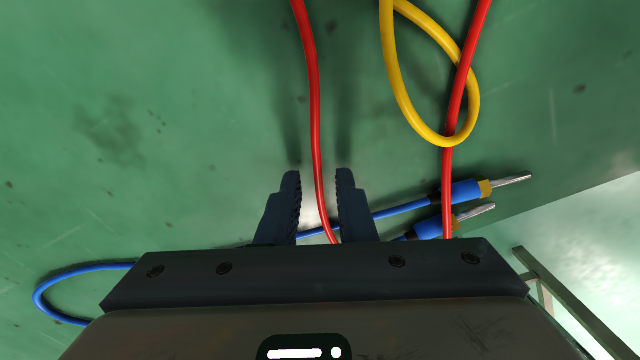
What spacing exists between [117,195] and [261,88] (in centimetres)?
14.5

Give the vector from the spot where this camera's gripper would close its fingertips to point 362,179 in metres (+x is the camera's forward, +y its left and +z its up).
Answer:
(0.016, -0.033, 0.002)

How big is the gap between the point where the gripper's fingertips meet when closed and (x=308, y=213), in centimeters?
4.1

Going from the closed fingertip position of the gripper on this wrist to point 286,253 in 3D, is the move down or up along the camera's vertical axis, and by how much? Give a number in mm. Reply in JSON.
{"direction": "down", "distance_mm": 21}

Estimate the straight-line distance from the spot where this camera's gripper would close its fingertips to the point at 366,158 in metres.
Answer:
0.039

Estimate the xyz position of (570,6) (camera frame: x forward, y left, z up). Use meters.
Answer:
(0.130, -0.137, 0.095)

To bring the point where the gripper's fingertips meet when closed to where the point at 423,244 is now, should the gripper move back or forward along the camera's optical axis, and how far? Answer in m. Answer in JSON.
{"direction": "back", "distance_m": 0.090}

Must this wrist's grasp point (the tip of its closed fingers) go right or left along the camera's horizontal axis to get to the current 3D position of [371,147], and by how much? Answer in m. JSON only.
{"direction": "right", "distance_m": 0.037}

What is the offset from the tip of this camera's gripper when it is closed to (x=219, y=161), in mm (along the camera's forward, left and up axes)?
(9, 72, 15)

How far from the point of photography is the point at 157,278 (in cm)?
6.9

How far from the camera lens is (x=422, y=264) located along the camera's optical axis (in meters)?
0.067

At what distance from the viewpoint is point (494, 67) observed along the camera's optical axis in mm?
144

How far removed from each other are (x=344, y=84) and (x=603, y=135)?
0.182 m

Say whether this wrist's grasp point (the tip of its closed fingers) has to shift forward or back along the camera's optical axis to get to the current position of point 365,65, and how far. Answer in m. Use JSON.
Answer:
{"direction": "back", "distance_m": 0.020}

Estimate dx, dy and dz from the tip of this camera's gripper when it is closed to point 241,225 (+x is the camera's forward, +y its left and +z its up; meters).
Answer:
(0.037, 0.065, -0.037)

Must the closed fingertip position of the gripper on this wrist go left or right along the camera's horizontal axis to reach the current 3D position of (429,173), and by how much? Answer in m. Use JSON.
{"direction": "right", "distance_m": 0.083}

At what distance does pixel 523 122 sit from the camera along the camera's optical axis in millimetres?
159

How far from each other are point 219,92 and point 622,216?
73.72 inches

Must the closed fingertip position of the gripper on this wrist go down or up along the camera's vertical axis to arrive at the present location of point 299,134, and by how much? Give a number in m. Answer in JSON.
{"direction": "up", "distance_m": 0.033}

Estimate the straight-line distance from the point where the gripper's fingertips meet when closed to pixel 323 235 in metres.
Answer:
0.062
